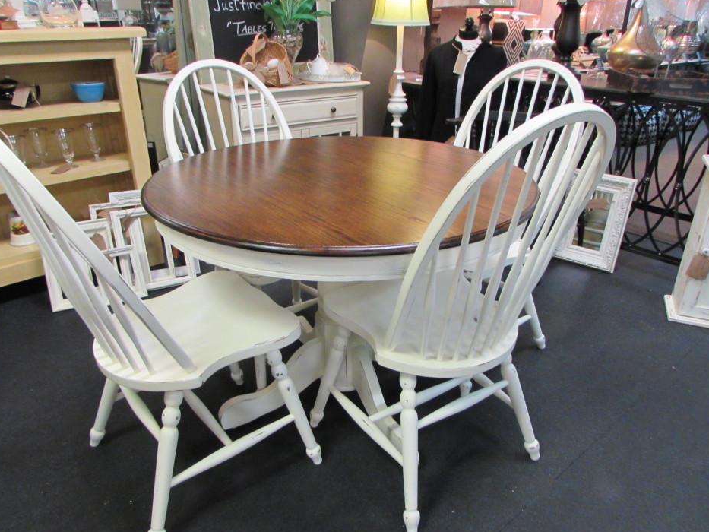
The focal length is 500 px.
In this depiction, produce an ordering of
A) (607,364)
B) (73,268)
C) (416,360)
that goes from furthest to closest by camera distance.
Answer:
(607,364), (416,360), (73,268)

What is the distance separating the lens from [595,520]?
4.13 ft

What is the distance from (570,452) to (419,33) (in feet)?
9.66

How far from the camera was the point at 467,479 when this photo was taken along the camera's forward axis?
138 centimetres

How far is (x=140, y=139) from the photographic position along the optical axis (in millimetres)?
2243

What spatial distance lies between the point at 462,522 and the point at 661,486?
1.86 ft

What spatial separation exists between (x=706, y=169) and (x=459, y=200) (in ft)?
5.66

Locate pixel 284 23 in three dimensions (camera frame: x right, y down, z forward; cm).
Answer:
(-34, -118, 245)

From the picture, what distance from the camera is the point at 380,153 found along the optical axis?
1.67 metres

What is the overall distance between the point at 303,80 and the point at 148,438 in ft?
6.11

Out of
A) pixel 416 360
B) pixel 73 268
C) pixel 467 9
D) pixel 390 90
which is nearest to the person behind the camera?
pixel 73 268

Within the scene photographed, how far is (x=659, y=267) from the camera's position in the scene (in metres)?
2.51

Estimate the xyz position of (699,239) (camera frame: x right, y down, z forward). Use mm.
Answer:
(1360, -107, 1985)

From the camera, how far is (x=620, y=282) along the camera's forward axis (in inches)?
93.7

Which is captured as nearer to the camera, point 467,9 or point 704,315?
point 704,315

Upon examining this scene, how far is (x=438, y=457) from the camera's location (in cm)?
145

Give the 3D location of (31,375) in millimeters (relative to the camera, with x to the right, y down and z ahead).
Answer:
(-1117, 380, 1747)

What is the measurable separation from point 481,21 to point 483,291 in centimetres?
151

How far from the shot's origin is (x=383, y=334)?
1198 millimetres

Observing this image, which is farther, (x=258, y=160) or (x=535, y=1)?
(x=535, y=1)

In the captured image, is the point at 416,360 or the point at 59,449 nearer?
the point at 416,360

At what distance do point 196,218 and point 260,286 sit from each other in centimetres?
83

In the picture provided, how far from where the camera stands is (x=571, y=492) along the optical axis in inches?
52.6
